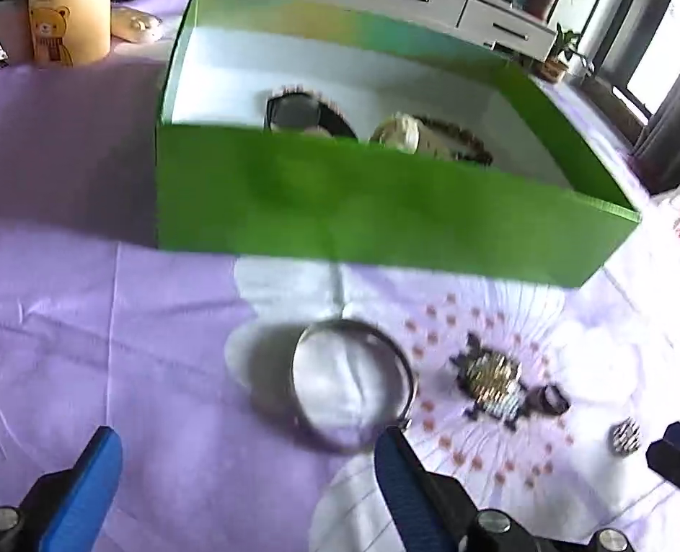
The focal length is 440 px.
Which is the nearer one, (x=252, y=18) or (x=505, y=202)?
(x=505, y=202)

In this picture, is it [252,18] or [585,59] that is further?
[585,59]

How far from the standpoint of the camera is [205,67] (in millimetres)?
320

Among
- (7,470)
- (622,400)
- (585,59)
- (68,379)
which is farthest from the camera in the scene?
(585,59)

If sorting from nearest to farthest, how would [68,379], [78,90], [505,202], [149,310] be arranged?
[68,379] < [149,310] < [505,202] < [78,90]

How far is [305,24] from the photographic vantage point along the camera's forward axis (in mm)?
310

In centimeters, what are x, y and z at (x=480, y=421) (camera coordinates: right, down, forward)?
(7.0, 6.7, 19.7)

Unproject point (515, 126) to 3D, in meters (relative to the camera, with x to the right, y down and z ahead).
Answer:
(0.159, -0.132, 0.357)

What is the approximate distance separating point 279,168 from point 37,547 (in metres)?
0.153

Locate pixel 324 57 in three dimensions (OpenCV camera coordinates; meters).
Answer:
(-0.005, -0.181, 0.336)

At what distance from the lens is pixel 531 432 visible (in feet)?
0.665

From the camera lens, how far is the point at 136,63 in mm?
309

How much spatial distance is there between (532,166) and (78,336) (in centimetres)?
34.5

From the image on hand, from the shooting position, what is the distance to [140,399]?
0.153m

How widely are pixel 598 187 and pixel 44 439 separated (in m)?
0.347

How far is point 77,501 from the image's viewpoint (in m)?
0.069

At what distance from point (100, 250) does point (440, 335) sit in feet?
0.567

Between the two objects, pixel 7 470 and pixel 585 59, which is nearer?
pixel 7 470

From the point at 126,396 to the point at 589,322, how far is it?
0.285 metres

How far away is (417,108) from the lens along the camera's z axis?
0.372m

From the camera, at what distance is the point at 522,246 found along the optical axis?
0.782ft

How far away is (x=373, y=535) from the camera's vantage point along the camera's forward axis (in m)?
0.150

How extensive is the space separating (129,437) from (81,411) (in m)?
0.022
